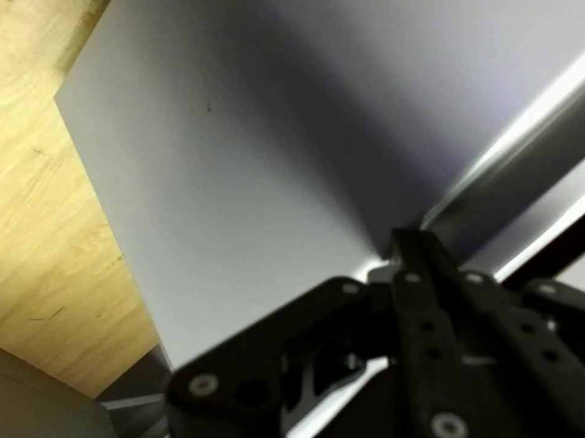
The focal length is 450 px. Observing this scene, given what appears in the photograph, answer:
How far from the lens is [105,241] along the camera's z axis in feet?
1.82

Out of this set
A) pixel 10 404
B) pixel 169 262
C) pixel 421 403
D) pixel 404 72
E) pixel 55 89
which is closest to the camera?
pixel 421 403

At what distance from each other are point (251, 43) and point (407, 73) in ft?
0.28

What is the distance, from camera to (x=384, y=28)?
0.541ft

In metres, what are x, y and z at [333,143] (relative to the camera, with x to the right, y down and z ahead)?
(0.017, -0.032, 0.186)

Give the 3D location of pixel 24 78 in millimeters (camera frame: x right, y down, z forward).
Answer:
(-208, -110, 368)

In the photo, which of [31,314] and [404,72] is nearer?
[404,72]

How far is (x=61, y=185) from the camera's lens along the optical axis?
462 mm

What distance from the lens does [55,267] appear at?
1.789ft

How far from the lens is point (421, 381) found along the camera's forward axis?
8.5 cm

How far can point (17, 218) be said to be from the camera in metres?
0.46

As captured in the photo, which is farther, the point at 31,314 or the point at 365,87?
the point at 31,314

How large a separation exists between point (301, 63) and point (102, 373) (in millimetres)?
779

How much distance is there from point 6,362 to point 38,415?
3.32 inches

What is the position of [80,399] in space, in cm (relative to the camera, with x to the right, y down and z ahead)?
(-36.0, 30.8, 79.4)

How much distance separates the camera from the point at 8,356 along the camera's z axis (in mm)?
614

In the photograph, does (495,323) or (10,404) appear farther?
(10,404)

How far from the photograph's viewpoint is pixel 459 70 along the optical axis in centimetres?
14.9

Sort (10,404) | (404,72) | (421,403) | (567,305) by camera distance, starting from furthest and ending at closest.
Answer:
(10,404), (404,72), (567,305), (421,403)

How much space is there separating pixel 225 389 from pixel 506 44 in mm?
131

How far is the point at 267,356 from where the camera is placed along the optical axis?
102 mm

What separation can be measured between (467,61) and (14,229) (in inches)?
18.61

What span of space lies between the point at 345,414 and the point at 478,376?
0.03 metres
